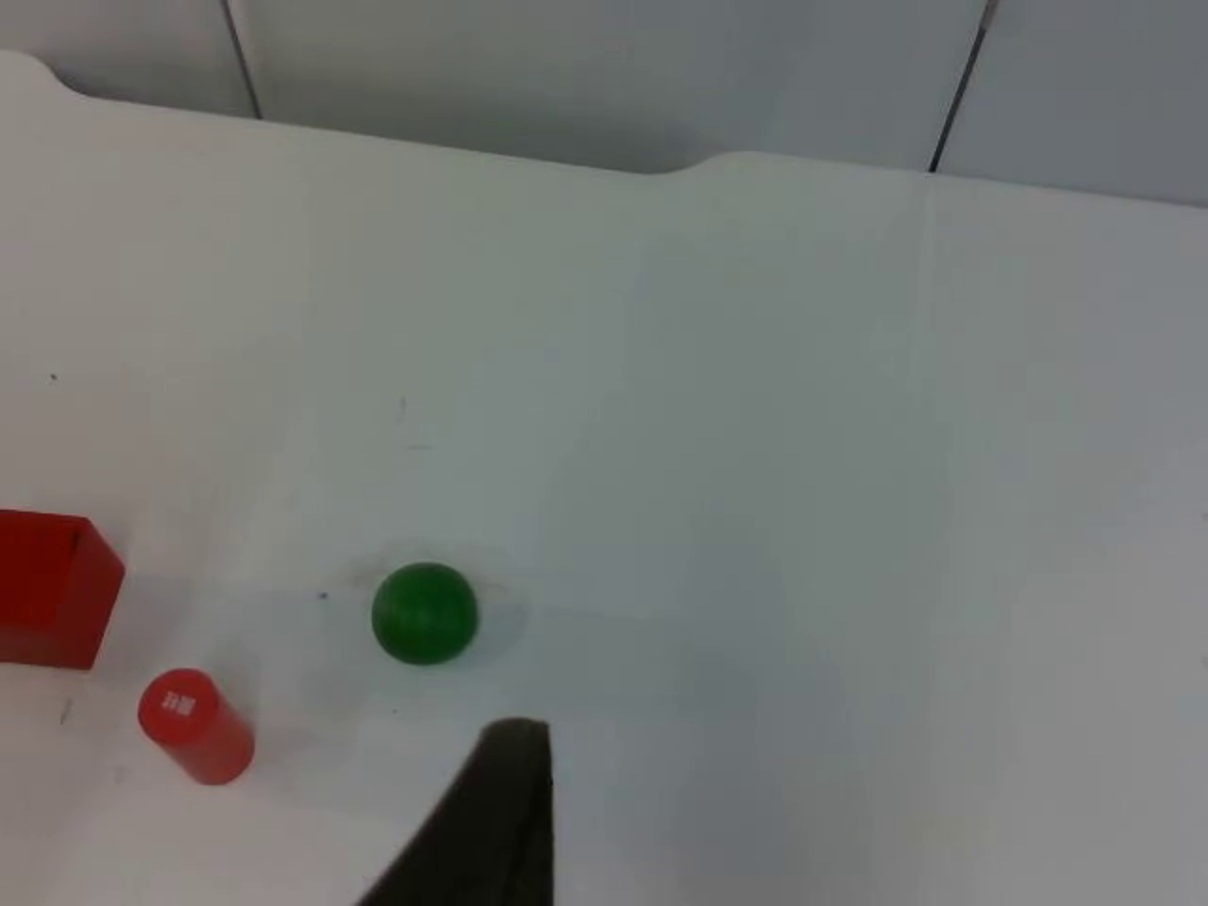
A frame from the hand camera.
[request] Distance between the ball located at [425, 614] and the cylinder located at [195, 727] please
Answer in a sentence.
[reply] The cylinder located at [195, 727] lies at a distance from the ball located at [425, 614] of about 9.8 cm.
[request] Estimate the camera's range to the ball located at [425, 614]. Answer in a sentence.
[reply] Relative to the camera, the ball located at [425, 614] sits at a depth of 47.6 cm.
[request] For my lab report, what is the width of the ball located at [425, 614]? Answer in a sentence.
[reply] The ball located at [425, 614] is roughly 4.6 cm across.
